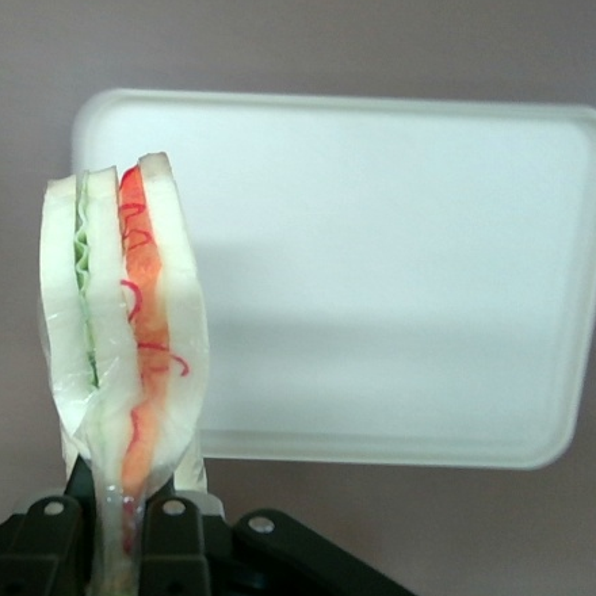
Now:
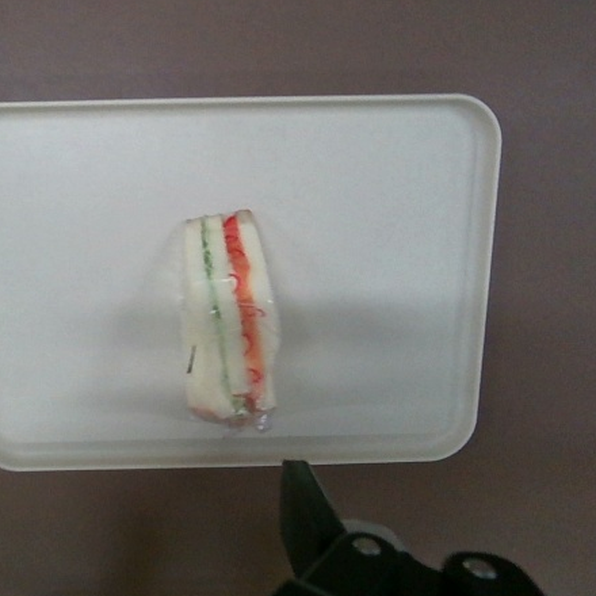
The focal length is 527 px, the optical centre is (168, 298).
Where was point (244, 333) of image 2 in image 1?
moved
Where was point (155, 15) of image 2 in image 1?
[291, 14]
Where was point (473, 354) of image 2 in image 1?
[571, 364]
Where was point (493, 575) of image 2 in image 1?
on the gripper
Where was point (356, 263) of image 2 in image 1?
[465, 268]
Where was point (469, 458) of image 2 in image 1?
[558, 467]
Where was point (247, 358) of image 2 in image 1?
moved
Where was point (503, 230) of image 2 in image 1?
out of view
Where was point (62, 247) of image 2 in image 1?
hidden
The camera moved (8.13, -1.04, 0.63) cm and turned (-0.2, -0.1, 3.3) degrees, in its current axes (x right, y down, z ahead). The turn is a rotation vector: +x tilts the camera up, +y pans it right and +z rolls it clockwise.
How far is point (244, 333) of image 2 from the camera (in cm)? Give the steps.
Match in image 1: it moved, so can't triangulate
Depth ≈ 32.6 cm
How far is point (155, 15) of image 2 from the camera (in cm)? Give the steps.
Match in image 1: (291, 14)
Lens distortion: small
With the camera's turn undone = (291, 14) rotated by (0.2, 0.1, -3.3) degrees = (276, 5)
Shift in x = 276 − 155 = 121 px
Pixels from centre = 276 − 168 = 108 px
Depth = (focal length × move right − pixels from centre × move ahead) / shift = (527 × 8.13 − 108 × 0.63) / 121 = (4284.51 − 68.04) / 121 = 4216.47 / 121 = 34.8 cm
